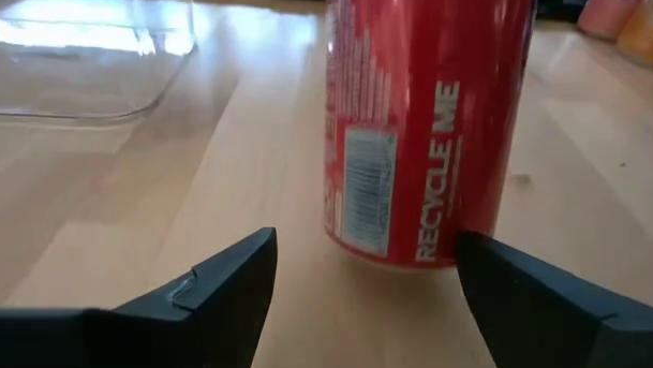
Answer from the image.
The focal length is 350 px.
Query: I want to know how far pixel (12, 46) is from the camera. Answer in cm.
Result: 27.2
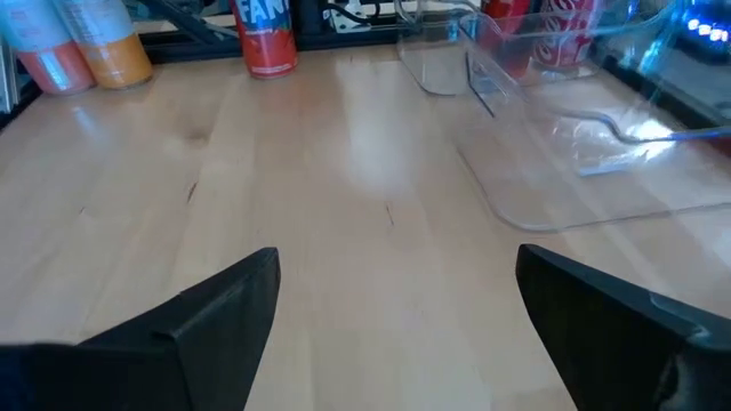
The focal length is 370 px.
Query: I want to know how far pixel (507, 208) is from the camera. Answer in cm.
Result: 29.9
